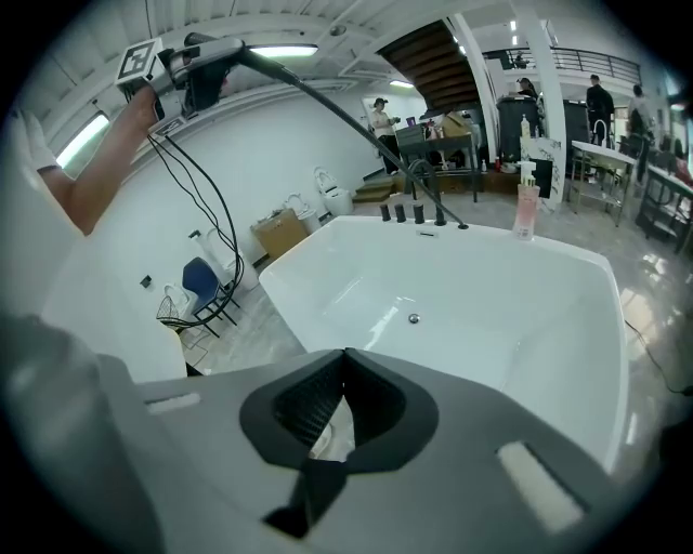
The camera's distance to point (453, 311) comes out to 76.3 centimeters.
Along the camera's viewing axis, point (344, 184) is 345.3 centimeters out.
Between point (351, 297) and point (457, 243), the one lying at greater depth is point (351, 297).
Along the camera's viewing axis, point (273, 235) is 209.1 centimeters out.
The estimated distance from point (453, 311) to point (368, 260) is 61.1 centimeters.
Between point (409, 134) and point (368, 260), the one that lies farther from the camera is point (409, 134).
